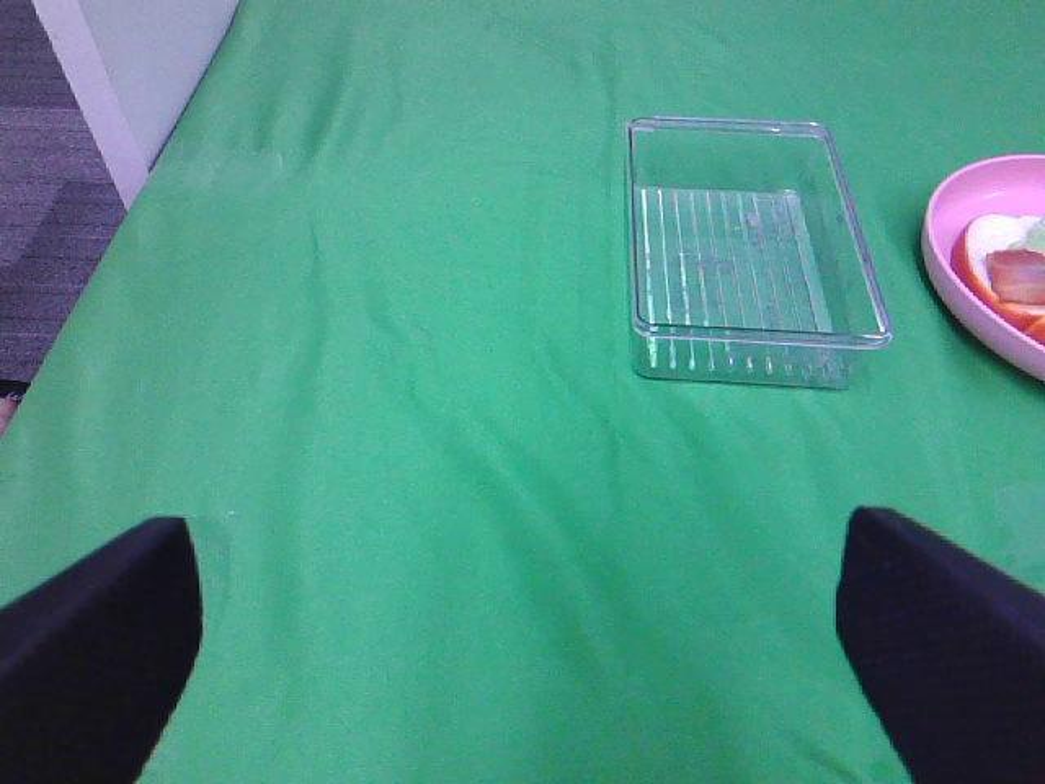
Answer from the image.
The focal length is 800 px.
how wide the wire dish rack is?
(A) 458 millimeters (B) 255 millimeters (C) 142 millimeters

C

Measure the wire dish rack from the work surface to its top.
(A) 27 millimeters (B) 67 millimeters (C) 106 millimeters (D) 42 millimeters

D

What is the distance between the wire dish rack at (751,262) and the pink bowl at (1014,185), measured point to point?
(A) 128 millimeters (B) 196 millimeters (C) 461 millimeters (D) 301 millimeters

B

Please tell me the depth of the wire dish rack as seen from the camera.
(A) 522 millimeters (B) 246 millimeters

A

